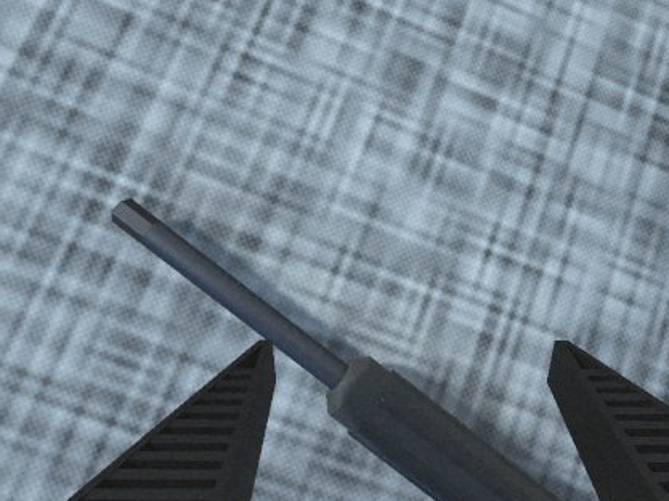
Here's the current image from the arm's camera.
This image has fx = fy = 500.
Operator: Which is nearer in depth, the screwdriver at <376, 403> or the surface at <610, 302>?
Robot: the screwdriver at <376, 403>
Operator: Please report the distance between the lens and the surface at <345, 76>.
Robot: 5.8 inches
Operator: Length of the straight line joining the screwdriver at <376, 403> and the surface at <610, 302>?
Robot: 3.2 inches
Operator: Estimate depth: the surface at <265, 476>.
Robot: 5.3 inches
Operator: What is the distance between the surface at <345, 76> and the surface at <69, 31>, measured point to point?
Robot: 3.1 inches
Operator: How far is the surface at <47, 42> from where the picture was taken?
Robot: 5.6 inches
